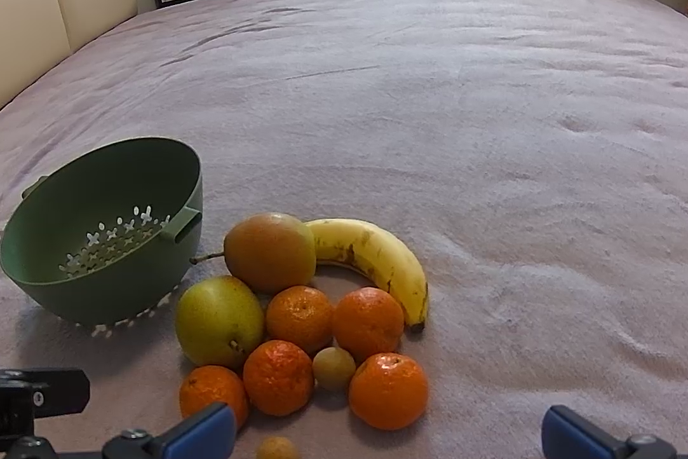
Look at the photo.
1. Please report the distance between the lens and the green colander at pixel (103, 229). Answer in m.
The depth is 0.424 metres.
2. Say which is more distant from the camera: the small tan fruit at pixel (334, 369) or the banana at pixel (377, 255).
It's the banana.
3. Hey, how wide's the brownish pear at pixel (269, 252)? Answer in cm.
Probably around 6.5 centimetres.
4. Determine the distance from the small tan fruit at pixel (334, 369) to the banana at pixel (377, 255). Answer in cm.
That's roughly 9.9 centimetres.
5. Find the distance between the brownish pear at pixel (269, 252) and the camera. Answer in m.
About 0.318 metres.
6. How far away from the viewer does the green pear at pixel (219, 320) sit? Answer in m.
About 0.290 metres from the camera.
